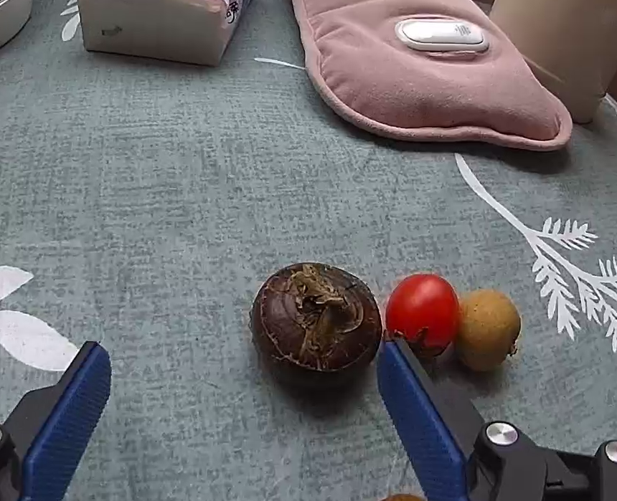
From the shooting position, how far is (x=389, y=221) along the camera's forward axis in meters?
0.18

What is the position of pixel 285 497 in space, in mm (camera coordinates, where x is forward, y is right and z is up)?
(115, -4, -73)

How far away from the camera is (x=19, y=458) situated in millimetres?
59

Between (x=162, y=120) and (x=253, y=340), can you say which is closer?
(x=253, y=340)

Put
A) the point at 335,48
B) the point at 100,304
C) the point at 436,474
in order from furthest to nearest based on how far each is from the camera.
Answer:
the point at 335,48
the point at 100,304
the point at 436,474

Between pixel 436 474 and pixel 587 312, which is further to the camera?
pixel 587 312

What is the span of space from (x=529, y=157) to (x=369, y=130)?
0.11 meters

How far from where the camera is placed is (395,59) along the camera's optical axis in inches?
8.93

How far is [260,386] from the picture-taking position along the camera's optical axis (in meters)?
0.14

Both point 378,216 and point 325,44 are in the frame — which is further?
point 325,44

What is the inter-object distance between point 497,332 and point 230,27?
215 millimetres

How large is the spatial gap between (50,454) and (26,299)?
0.09 metres

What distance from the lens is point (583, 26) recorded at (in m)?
0.25

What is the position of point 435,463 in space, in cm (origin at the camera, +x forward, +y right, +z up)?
(7.9, 2.7, -4.3)

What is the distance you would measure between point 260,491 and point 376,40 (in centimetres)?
23.7

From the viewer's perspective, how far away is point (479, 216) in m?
0.20

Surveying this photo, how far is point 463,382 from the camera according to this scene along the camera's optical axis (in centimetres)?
14.9

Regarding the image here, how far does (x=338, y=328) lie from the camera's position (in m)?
0.13

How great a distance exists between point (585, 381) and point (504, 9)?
11.29 inches

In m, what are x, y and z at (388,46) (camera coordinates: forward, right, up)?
(0.238, 0.050, 0.118)

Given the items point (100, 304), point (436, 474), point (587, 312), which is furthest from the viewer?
point (587, 312)

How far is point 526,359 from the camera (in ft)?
0.52

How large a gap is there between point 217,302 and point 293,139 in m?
0.09
